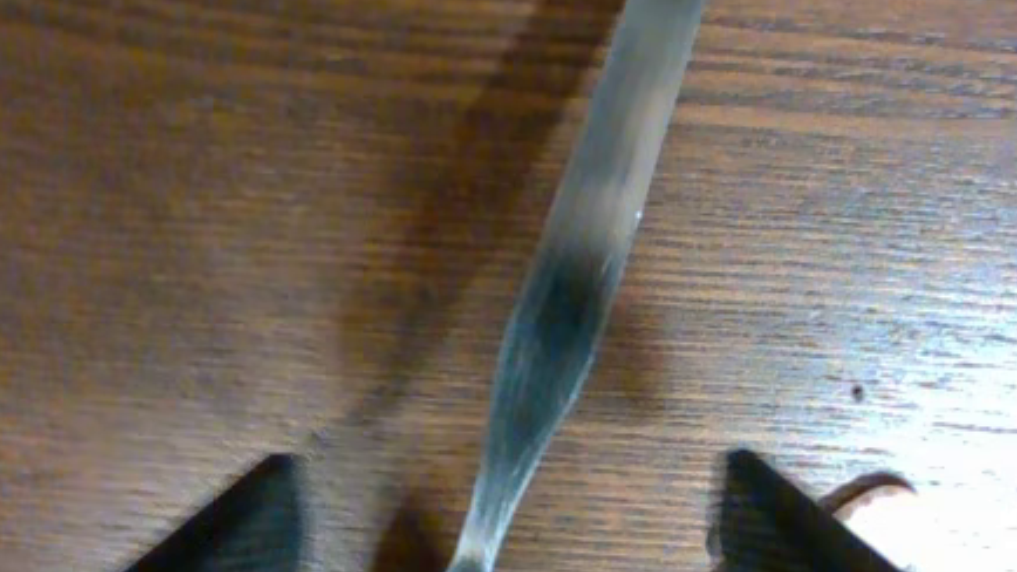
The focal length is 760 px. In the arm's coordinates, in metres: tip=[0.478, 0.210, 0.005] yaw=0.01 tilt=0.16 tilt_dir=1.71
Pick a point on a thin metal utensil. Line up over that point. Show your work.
Thin metal utensil: at (563, 310)
Where the gripper would land: (510, 444)
Gap right in the picture ≈ 0.007 m
Gap up in the picture ≈ 0.018 m
Picture right, in the arm's axes = (cos(yaw), sin(yaw)) = (cos(0.01), sin(0.01)) = (1.000, 0.010)
Picture up, in the arm's axes = (-sin(yaw), cos(yaw)) = (-0.010, 1.000)
Move = gap right × picture right + gap up × picture up = 0.007 × (1.000, 0.010) + 0.018 × (-0.010, 1.000) = (0.007, 0.018) m
New position = tip + move = (0.478, 0.210) + (0.007, 0.018) = (0.485, 0.228) m
Distance to move = √(0.007² + 0.018²) = 0.019 m
Already lined up (within 0.02 m)? 0.019 < 0.02, so yes
